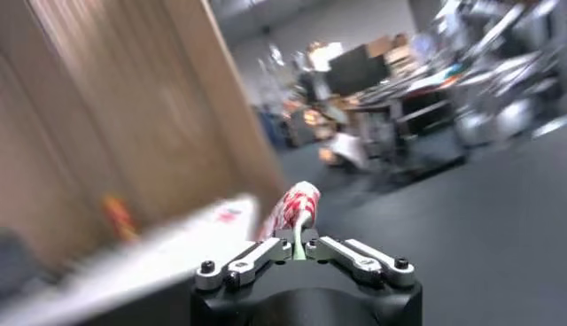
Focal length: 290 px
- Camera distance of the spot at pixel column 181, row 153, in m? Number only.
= 1.439
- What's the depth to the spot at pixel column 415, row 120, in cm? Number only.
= 386.5
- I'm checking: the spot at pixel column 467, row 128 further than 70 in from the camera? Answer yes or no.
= yes
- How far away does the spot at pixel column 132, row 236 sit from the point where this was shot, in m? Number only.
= 1.253
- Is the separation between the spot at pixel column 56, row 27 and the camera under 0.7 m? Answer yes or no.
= no
